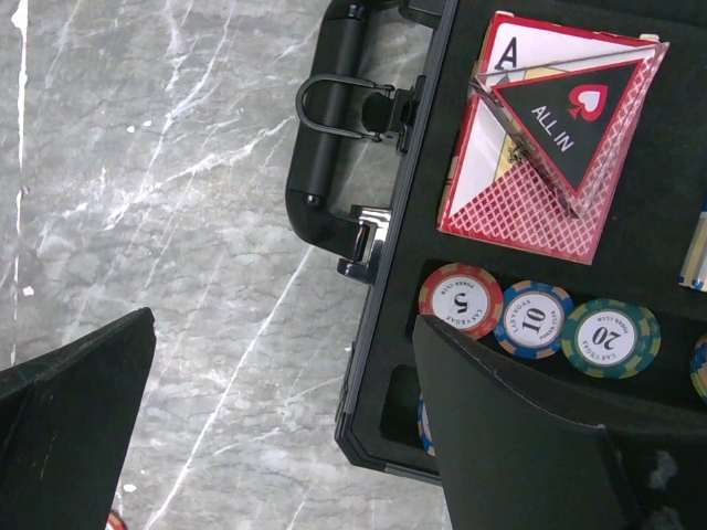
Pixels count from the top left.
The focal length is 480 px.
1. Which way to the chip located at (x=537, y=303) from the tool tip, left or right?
right
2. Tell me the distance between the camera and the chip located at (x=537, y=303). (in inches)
9.0
